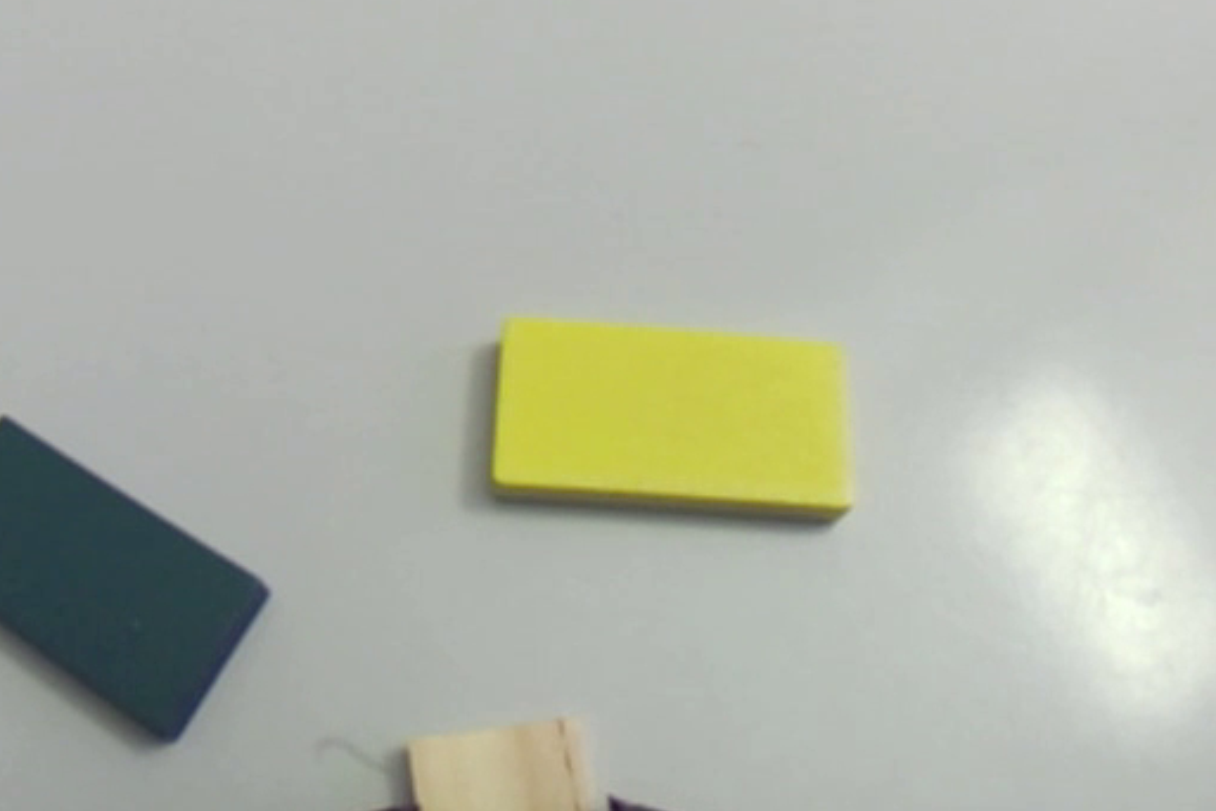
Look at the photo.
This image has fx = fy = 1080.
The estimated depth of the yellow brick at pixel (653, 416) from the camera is 12.3 centimeters.
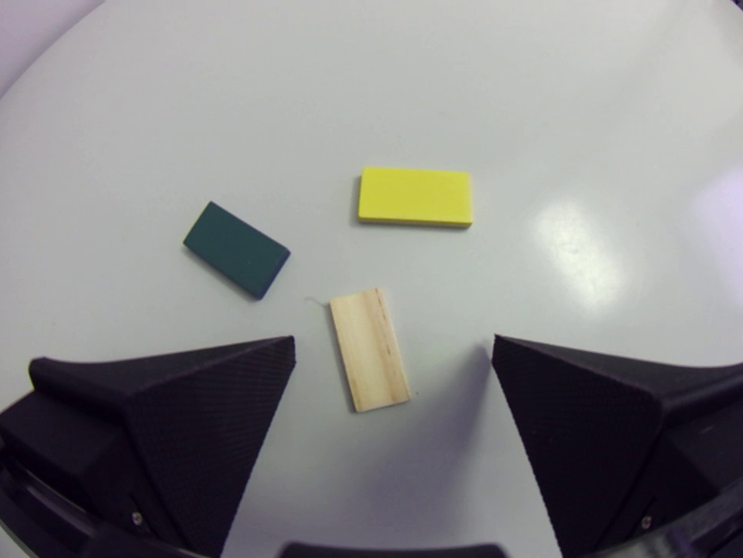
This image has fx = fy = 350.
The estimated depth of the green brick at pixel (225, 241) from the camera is 12.4 centimeters.
